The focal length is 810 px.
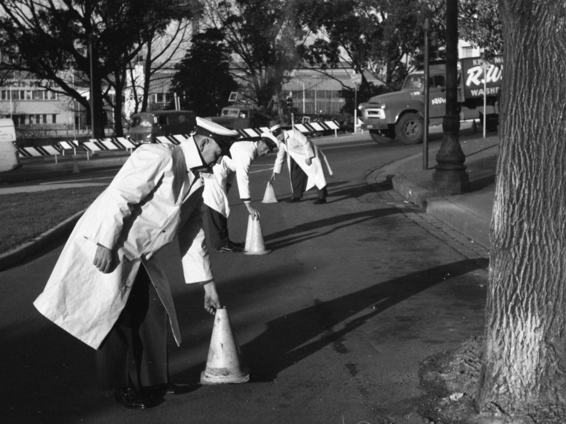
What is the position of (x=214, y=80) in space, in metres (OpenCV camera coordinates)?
(-4.14, -7.97, 49.35)

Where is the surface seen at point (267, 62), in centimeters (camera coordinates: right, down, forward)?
(-93, -883, 4781)

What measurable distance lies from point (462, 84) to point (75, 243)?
1031 inches

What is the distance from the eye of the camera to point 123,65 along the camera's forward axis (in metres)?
44.2

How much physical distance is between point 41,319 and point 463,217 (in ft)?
21.8

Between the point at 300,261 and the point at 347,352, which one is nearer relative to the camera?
the point at 347,352

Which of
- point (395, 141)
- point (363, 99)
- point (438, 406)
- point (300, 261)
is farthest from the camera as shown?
point (363, 99)

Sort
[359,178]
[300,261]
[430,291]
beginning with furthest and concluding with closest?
[359,178]
[300,261]
[430,291]

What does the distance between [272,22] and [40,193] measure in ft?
102

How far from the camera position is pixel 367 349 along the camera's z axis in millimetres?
6011

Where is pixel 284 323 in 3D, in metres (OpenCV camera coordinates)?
(0.01, 0.93, 6.76)

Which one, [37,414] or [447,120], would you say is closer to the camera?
[37,414]

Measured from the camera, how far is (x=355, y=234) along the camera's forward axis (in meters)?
11.4

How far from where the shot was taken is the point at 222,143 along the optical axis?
192 inches

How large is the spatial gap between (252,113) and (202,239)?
37.8 metres

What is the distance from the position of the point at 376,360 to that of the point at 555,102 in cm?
234

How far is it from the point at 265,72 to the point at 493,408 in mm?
45364

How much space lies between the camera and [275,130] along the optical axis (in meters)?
13.8

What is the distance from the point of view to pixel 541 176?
4.26 metres

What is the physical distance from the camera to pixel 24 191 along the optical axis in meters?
17.7

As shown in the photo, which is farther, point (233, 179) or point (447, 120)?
point (233, 179)

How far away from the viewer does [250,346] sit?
6106 millimetres

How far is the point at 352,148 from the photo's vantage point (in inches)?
1083
